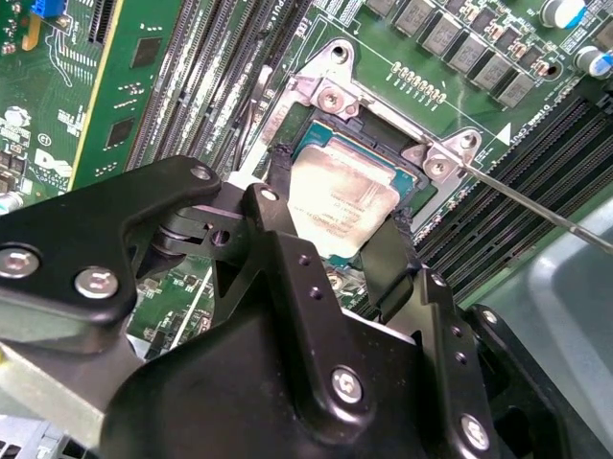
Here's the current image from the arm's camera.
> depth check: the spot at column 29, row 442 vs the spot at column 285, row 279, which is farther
the spot at column 29, row 442
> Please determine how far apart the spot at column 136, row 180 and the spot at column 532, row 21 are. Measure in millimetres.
about 123mm
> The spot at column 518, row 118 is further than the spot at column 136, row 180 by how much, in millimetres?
about 44mm
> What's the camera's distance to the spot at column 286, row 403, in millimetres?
about 62mm
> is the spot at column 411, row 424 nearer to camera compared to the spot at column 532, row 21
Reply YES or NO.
YES
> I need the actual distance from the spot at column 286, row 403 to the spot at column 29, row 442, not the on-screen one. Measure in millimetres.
about 232mm
